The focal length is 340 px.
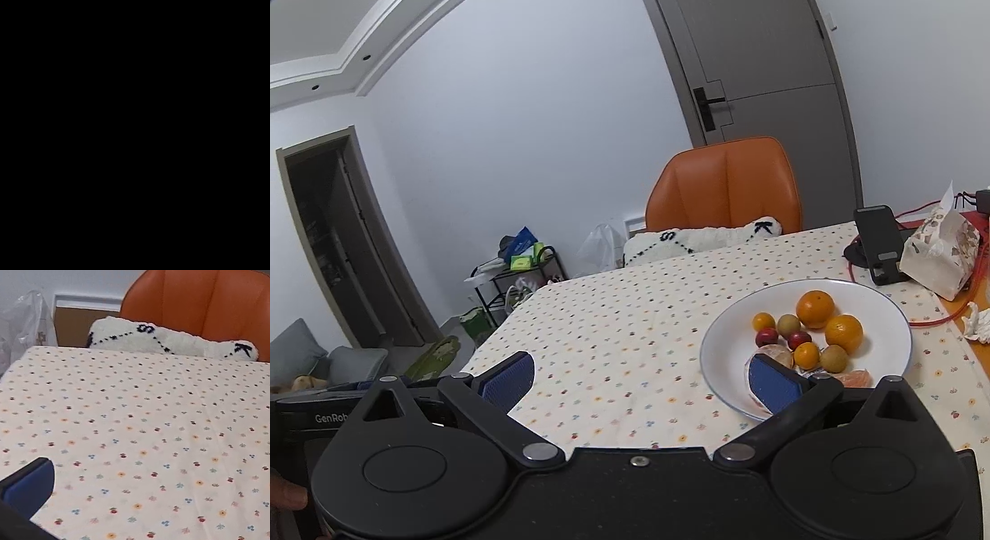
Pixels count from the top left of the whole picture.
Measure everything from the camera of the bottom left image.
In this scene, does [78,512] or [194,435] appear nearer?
[78,512]

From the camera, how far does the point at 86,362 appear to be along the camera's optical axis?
61.3 centimetres

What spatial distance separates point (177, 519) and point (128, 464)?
0.095m

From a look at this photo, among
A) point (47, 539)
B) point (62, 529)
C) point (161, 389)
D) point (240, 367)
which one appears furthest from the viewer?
point (240, 367)

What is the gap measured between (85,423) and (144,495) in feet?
0.481

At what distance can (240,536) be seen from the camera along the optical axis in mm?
310

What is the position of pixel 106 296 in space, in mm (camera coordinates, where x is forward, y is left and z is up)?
(1811, 162, 595)

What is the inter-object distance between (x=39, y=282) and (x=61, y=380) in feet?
4.659

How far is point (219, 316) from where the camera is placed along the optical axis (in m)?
0.961

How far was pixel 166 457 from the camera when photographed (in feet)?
1.347

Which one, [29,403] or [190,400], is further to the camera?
[190,400]

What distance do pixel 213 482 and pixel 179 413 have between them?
0.144 m

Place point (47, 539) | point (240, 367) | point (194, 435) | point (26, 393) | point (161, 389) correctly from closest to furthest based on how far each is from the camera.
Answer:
point (47, 539) → point (194, 435) → point (26, 393) → point (161, 389) → point (240, 367)

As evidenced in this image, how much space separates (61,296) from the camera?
1797 mm

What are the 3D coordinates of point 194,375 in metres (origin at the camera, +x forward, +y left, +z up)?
(0.609, -0.107, 0.052)

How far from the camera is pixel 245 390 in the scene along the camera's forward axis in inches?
22.76

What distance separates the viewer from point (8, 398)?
19.08 inches

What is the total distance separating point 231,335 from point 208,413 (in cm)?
51.3

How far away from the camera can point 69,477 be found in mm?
366

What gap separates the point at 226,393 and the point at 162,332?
41.3 cm

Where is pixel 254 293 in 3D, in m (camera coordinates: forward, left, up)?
(0.890, -0.335, 0.314)

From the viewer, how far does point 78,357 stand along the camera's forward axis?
63.0 centimetres

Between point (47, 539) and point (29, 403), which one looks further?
point (29, 403)
